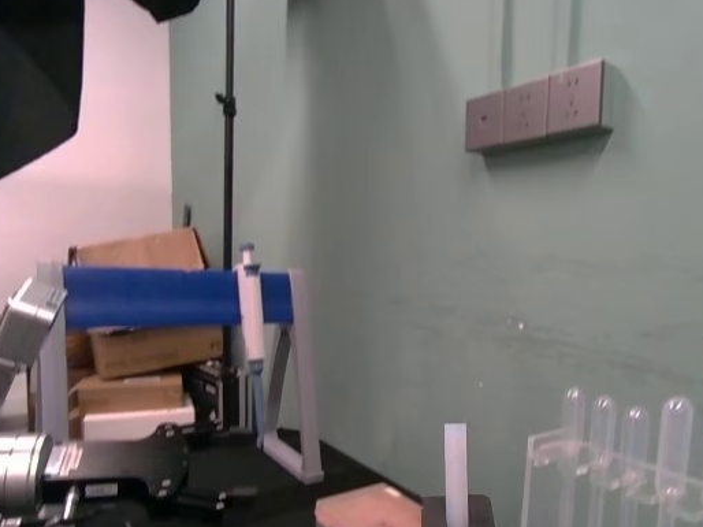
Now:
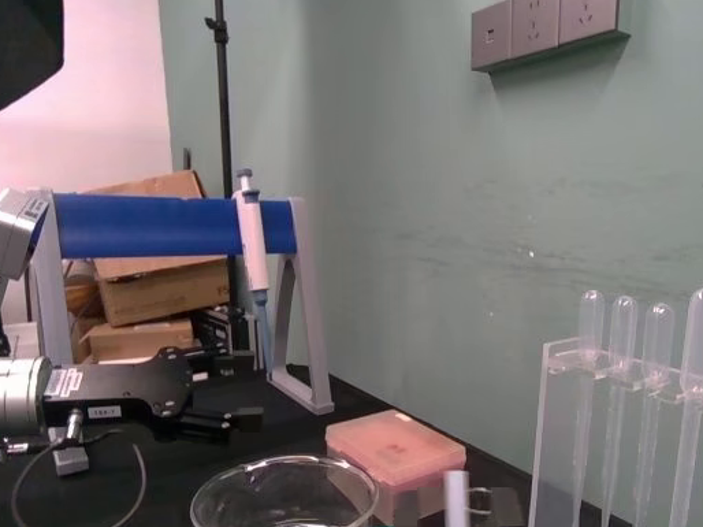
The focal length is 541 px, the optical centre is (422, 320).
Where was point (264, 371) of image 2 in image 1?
[255, 436]
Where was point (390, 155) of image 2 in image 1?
[386, 224]
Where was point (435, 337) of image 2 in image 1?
[425, 402]
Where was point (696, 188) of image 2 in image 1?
[676, 272]
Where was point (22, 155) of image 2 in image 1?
[25, 207]
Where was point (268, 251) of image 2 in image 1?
[266, 321]
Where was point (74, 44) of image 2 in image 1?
[87, 107]
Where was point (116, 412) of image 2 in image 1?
[113, 490]
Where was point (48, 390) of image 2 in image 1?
[48, 468]
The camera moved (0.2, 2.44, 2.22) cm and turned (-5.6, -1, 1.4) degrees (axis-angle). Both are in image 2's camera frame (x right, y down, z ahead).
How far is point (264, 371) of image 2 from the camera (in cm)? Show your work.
In image 1: (255, 436)
Lens distortion: small
Without the rotation = (255, 436) rotated by (5.6, 1, -1.4) degrees = (270, 385)
Disparity in y = 385 − 371 = 14 px
Pixels from centre = 385 − 320 = 65 px
Depth = (focal length × move down − pixels from centre × move ahead) ÷ disparity = (541 × 2.44 − 65 × 2.22) ÷ 14 = (1320.04 − 144.3) ÷ 14 = 1175.74 ÷ 14 = 84.0 cm
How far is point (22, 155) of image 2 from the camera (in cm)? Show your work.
In image 1: (25, 207)
Lens distortion: small
Without the rotation = (25, 207) rotated by (5.6, 1, -1.4) degrees = (27, 162)
Disparity in y = 162 − 155 = 7 px, too small to triangulate
Depth ≈ 219.4 cm
